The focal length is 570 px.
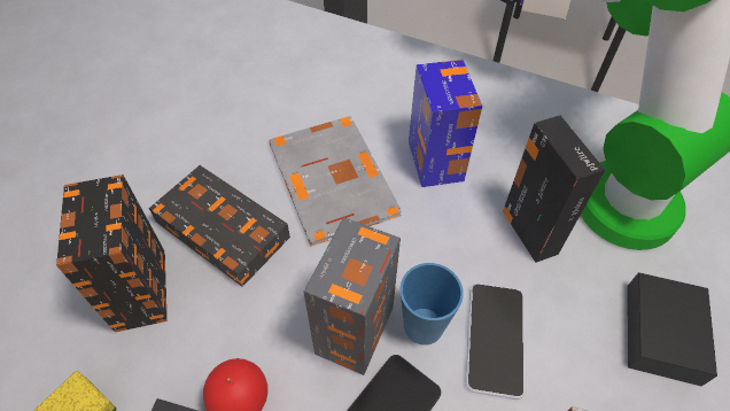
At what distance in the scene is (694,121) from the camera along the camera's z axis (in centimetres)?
64.1

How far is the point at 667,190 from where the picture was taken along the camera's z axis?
2.223 ft

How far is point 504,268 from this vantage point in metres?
0.777

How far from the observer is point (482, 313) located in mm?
730

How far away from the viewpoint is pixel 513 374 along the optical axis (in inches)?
27.02

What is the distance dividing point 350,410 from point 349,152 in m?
0.383

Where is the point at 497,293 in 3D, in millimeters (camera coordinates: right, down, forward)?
(172, 113, 746)

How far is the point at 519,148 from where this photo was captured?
0.897 meters

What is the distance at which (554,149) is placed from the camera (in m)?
0.650

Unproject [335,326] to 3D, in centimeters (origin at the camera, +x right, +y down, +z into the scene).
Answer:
(-3.1, 12.7, 60.3)

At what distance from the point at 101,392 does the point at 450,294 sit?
0.428 m

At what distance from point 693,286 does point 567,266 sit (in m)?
0.149

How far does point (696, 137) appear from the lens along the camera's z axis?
0.650 meters

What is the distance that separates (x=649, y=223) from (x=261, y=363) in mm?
544

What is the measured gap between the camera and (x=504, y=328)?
719 millimetres

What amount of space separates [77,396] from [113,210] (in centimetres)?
21.8

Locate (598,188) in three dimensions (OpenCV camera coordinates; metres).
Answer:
(0.331, -0.024, 0.810)
